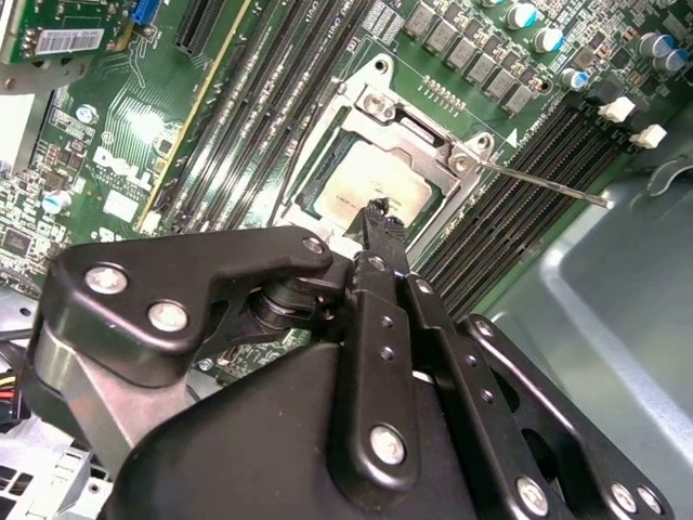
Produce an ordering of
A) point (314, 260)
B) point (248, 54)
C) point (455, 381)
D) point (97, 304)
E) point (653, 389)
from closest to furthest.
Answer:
point (97, 304) → point (455, 381) → point (314, 260) → point (653, 389) → point (248, 54)

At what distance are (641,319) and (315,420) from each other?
14.9 cm

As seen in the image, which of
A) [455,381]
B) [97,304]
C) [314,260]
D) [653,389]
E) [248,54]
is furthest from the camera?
[248,54]

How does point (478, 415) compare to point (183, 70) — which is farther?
point (183, 70)

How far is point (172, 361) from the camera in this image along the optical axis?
0.07 m

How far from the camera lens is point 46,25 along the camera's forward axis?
11.1 centimetres

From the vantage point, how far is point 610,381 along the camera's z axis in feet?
0.51

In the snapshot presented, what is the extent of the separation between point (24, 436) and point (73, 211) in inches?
5.10

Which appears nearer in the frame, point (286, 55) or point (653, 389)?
point (653, 389)

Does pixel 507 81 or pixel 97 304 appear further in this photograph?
pixel 507 81

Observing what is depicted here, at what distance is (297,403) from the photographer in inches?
2.78

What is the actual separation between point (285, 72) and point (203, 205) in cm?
7.0

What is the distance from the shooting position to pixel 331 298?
116 mm

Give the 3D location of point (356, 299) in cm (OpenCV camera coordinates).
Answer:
(0.3, 1.0, 10.0)

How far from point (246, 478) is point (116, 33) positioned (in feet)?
0.52

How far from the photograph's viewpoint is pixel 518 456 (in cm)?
7.4

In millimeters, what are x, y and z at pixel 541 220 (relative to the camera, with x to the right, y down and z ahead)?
(95, -18, 206)

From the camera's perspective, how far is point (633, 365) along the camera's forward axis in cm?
15.3

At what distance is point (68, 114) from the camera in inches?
7.04

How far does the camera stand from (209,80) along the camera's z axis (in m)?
0.14

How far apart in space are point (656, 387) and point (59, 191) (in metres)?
0.25

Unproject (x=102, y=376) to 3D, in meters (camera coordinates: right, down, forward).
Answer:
(-0.037, 0.018, 0.065)

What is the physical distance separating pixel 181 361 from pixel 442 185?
149 mm
